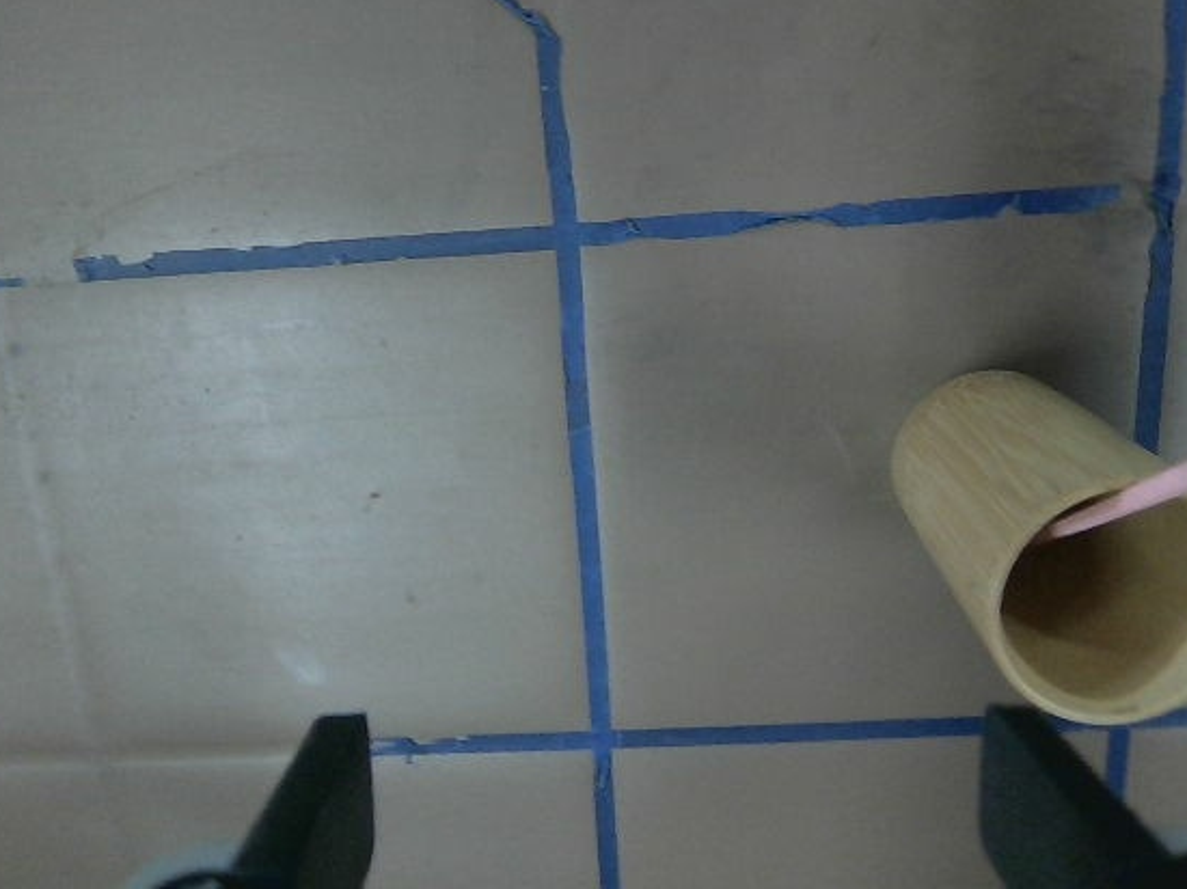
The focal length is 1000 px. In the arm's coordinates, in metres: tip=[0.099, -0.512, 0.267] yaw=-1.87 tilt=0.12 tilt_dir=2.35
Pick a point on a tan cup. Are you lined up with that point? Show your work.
Tan cup: pixel (1112, 620)
Where the gripper would land: (662, 382)
Offset right in the picture ≈ 0.156 m
Offset up in the picture ≈ -0.069 m
Picture right, in the arm's axes = (cos(yaw), sin(yaw)) = (cos(-1.87), sin(-1.87)) = (-0.295, -0.956)
Picture up, in the arm's axes = (-sin(yaw), cos(yaw)) = (0.956, -0.295)
Move = offset right × picture right + offset up × picture up = 0.156 × (-0.295, -0.956) + (-0.069) × (0.956, -0.295) = (-0.112, -0.129) m
Target = tip + move = (0.099, -0.512) + (-0.112, -0.129) = (-0.013, -0.641) m
Distance to move = √((-0.112)² + (-0.129)²) = 0.171 m
Lined up (within 0.02 m)? 0.171 ≥ 0.02, so no
